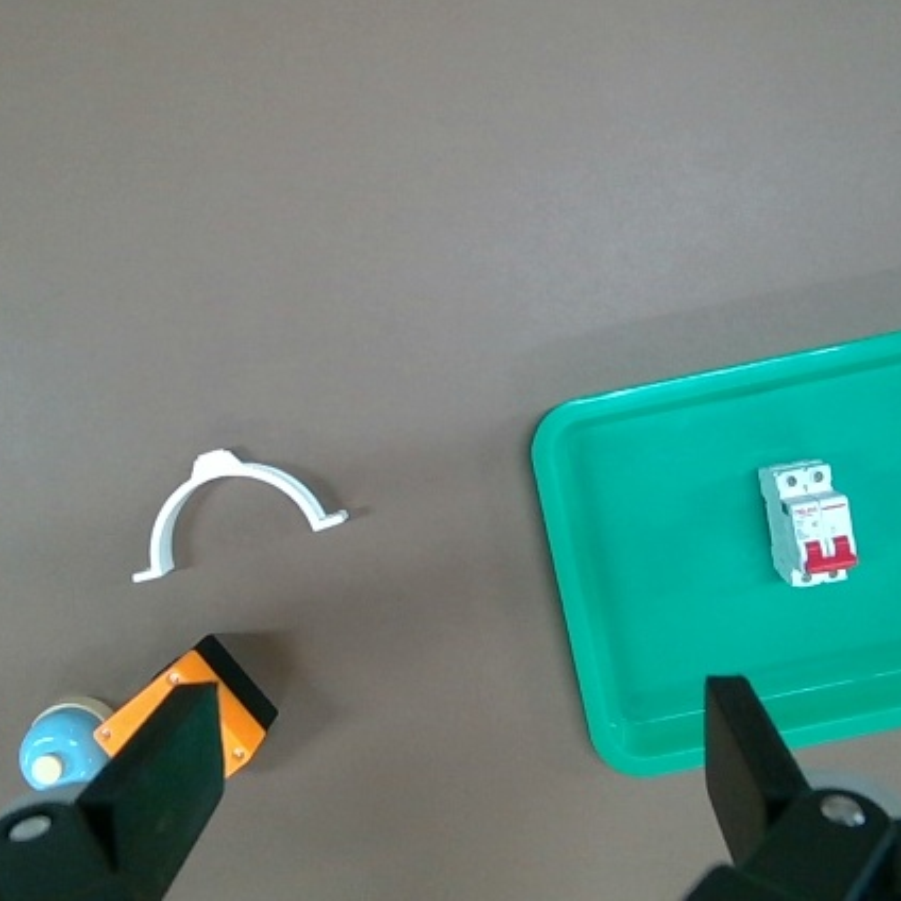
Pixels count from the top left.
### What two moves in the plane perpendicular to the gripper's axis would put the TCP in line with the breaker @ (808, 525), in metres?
Right: 0.196 m, then down: 0.063 m

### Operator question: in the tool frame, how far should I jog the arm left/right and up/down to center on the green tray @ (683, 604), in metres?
Right: 0.132 m, then down: 0.136 m

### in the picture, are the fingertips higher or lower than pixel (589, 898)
Higher

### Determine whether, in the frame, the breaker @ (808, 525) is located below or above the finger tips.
Above

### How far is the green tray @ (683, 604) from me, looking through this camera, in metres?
About 0.580 m

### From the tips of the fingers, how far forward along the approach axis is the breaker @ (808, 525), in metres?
About 0.342 m

